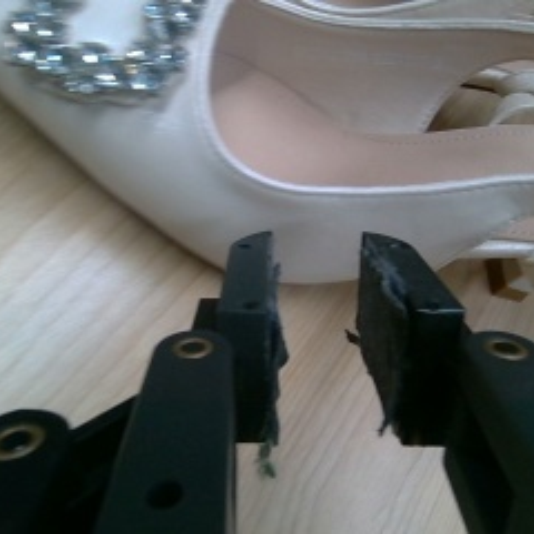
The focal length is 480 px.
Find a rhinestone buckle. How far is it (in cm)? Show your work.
Location: (87, 74)
Endpoints: (5, 52), (185, 52)
Apparent size = 185 - 5 = 180 px
Real size ≈ 4.1 cm
Depth = focal length × real size / apparent size = 480 × 4.1 / 180 = 10.9 cm
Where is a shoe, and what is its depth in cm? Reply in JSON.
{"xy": [281, 145], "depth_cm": 16.3}
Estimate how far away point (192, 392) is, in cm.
6.3
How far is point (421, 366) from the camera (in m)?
0.078
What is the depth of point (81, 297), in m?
0.127
